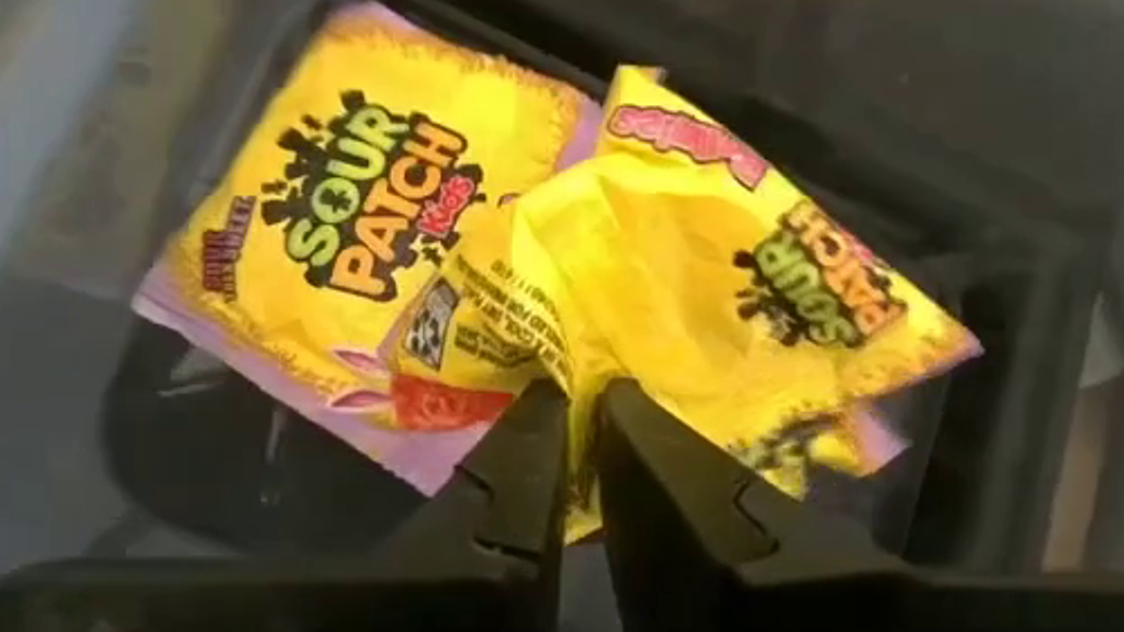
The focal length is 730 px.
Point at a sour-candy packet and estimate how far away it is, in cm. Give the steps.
Pixel: (410, 131)
Endpoints: (286, 402), (499, 60)
Apparent size = sqrt((499 - 286)^2 + (402 - 60)^2) = 403 px
Physical size ≈ 7.6 cm
Depth = focal length * physical size / apparent size = 730 * 7.6 / 403 = 13.8 cm
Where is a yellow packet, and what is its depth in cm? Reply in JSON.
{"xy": [664, 273], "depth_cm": 11.2}
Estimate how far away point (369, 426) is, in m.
0.127
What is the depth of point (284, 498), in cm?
14.2
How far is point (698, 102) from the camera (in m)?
0.164
